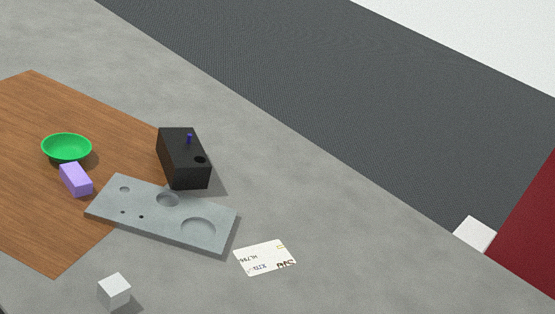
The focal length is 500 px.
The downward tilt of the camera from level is 32 deg.
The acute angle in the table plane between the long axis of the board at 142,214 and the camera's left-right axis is 9 deg.
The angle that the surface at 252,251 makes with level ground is 0 deg.
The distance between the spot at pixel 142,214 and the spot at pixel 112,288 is 16 cm.
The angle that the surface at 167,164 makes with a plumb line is 0 deg.
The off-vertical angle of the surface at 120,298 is 0 deg.
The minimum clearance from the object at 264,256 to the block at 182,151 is 14 cm.
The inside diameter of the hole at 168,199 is 4 cm.
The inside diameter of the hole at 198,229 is 5 cm.
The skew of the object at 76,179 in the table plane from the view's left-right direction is 49 deg.
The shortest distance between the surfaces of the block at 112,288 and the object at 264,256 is 17 cm.
